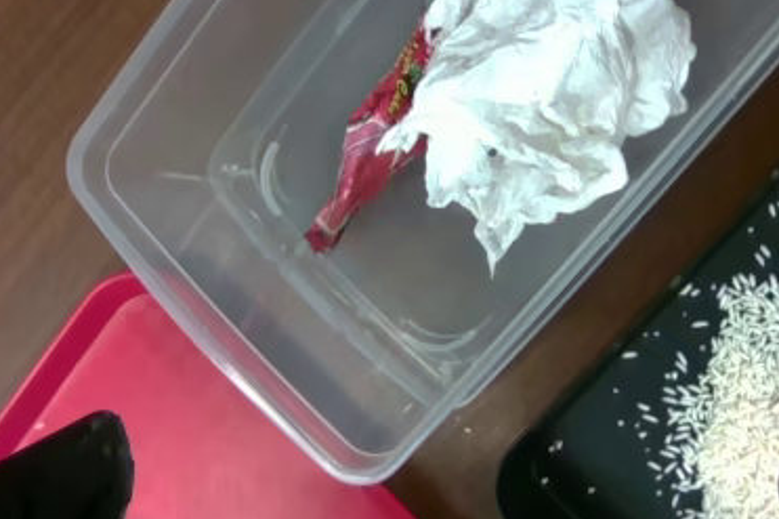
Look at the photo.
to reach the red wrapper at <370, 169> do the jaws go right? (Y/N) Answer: N
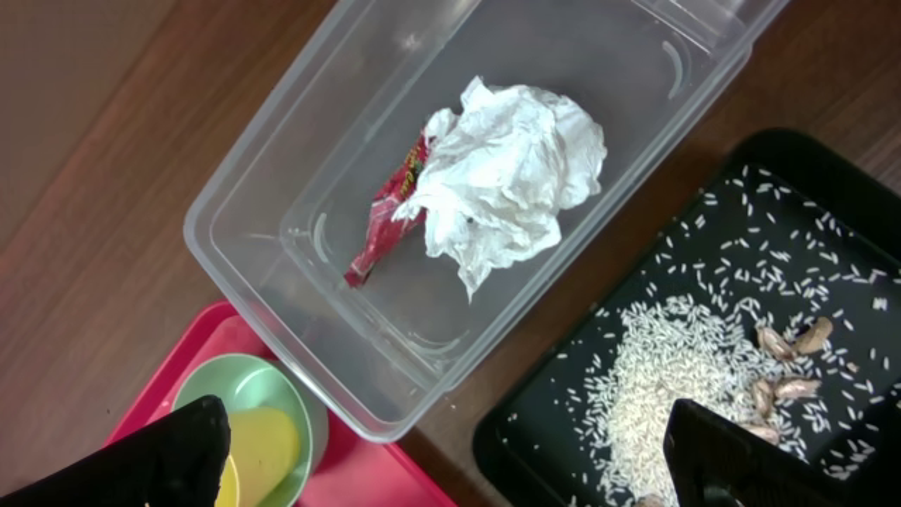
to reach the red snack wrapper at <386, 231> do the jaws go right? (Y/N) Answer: N
